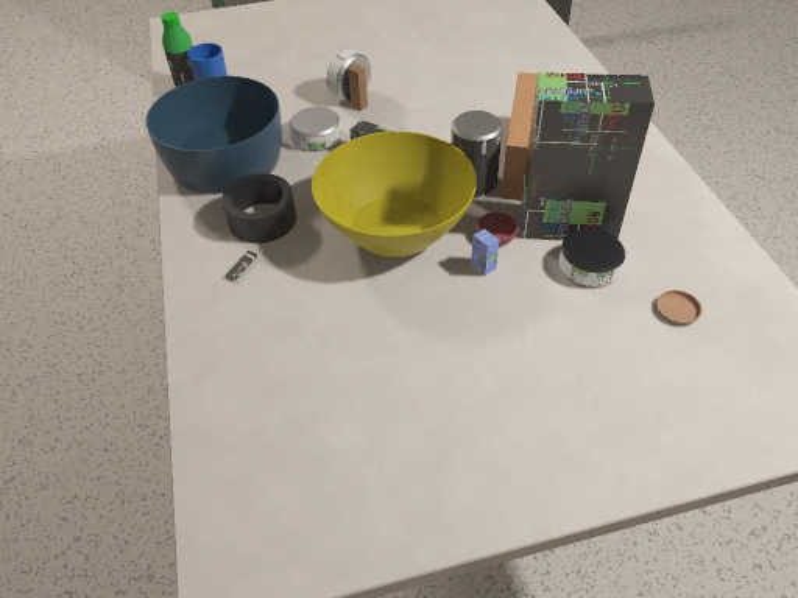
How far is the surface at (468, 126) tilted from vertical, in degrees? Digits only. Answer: 89
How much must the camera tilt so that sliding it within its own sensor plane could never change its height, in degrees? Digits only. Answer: 42
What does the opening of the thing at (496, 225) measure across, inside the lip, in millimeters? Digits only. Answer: 54
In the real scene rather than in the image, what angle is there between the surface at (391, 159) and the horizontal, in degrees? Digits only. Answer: 60
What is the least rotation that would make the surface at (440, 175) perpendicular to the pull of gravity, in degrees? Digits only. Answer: 58
